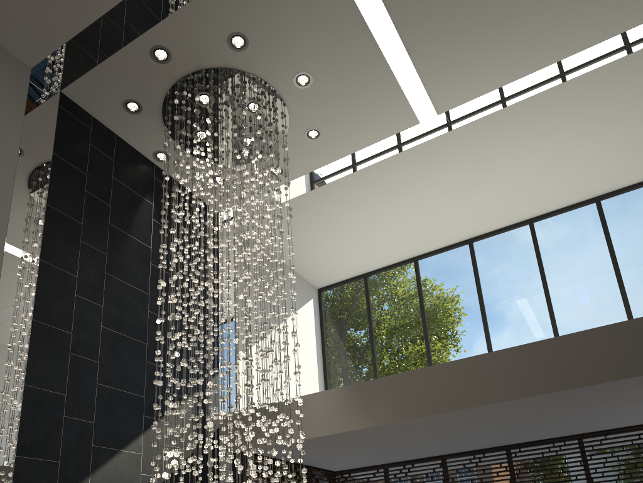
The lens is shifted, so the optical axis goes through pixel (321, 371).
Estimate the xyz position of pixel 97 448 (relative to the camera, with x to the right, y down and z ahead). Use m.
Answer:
(-1.93, 0.66, 4.68)

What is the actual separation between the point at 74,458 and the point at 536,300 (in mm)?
6007

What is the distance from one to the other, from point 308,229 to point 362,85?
8.08ft

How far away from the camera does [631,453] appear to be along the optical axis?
251 inches

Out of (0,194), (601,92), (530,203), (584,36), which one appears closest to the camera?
(0,194)

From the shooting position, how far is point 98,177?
5385mm

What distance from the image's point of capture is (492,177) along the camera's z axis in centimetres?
680

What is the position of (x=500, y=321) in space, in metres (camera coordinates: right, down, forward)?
(2.50, -0.70, 7.57)

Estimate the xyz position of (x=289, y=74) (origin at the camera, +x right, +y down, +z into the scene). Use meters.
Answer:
(-0.30, -2.84, 5.18)

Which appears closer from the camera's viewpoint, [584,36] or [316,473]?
[584,36]

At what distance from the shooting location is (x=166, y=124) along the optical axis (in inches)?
218

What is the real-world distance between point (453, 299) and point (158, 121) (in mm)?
4615

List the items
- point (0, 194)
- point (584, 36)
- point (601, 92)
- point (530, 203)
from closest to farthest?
point (0, 194) < point (584, 36) < point (601, 92) < point (530, 203)

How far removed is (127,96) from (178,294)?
2.25 meters

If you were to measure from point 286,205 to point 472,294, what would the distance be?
3775 mm

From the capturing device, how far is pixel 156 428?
13.9 feet

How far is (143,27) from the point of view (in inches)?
183

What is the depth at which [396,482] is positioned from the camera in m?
7.71

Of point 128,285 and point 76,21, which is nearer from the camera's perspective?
point 76,21

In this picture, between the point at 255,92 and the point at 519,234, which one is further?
the point at 519,234

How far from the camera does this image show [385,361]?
27.2 feet

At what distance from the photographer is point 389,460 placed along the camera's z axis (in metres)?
7.56

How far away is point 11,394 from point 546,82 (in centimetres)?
573
